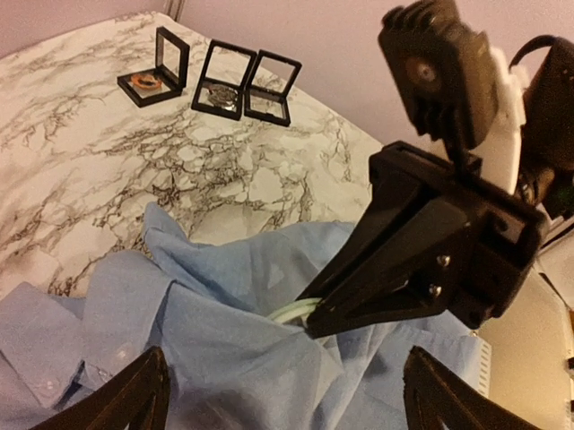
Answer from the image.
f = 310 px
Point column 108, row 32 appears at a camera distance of 42.2 cm.
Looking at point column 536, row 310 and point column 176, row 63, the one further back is point column 536, row 310.
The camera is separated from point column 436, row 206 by 11.6 cm.
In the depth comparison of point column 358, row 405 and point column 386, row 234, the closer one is point column 386, row 234.
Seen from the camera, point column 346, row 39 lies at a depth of 50.9 cm.
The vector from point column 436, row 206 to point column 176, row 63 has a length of 39.2 cm.
